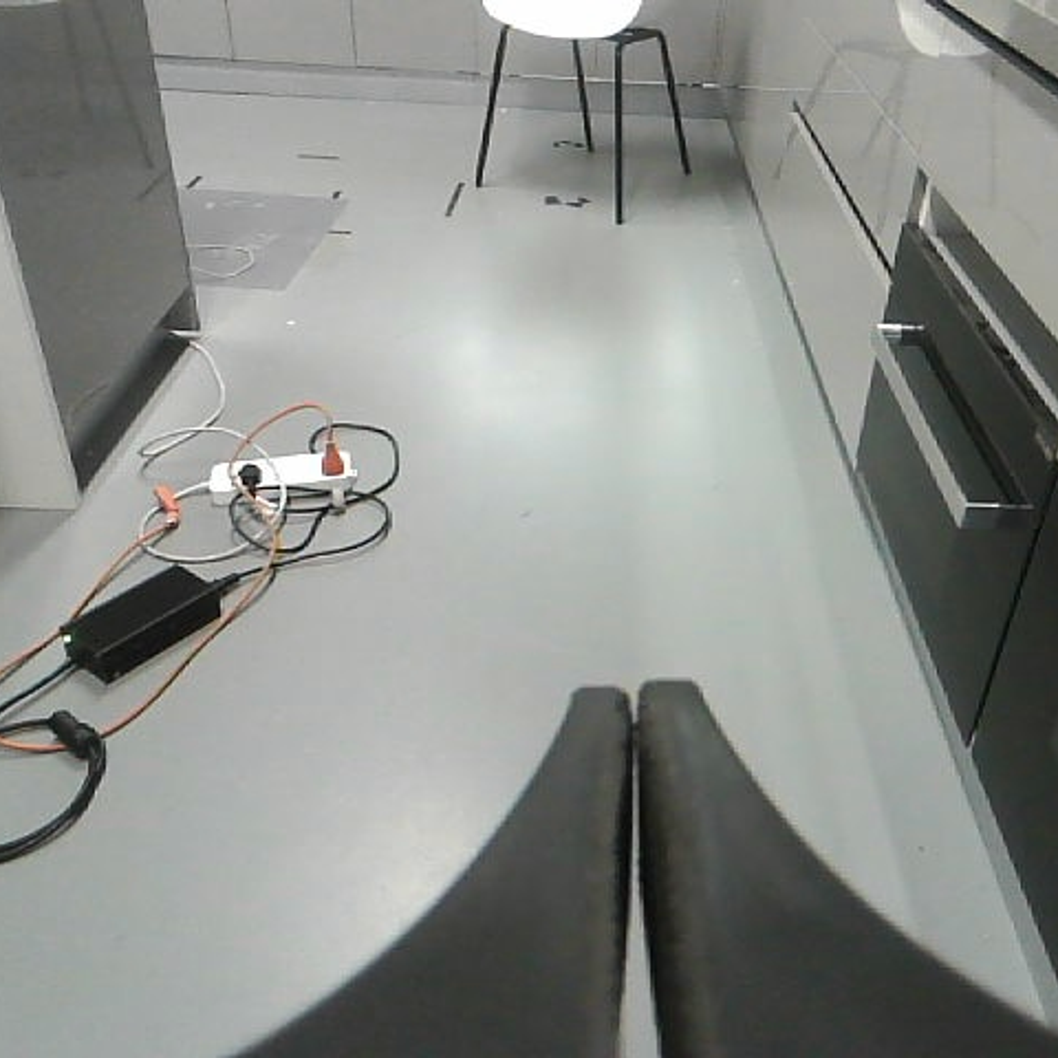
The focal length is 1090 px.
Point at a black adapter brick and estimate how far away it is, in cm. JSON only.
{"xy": [159, 611], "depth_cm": 141.3}
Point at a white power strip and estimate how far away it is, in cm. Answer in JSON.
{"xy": [300, 472], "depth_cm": 173.3}
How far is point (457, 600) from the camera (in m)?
1.547
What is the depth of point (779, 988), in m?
0.064
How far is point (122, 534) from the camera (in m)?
1.631
